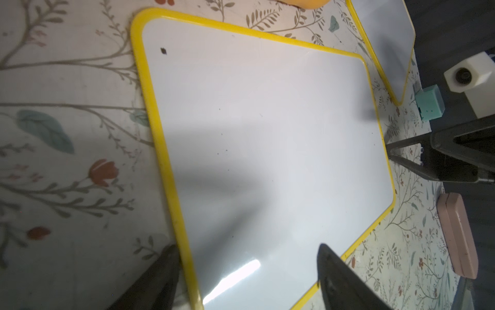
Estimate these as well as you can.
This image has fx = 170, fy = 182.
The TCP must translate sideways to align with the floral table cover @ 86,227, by 7.4 centimetres to the left.
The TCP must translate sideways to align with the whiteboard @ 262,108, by 1.2 centimetres to the right.
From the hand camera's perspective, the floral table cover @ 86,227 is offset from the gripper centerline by 2.4 centimetres up.
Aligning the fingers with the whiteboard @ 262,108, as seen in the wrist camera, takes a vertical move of 5.5 centimetres up.
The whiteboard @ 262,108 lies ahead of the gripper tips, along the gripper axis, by 8.2 centimetres.
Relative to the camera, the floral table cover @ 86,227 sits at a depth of 7.9 centimetres.
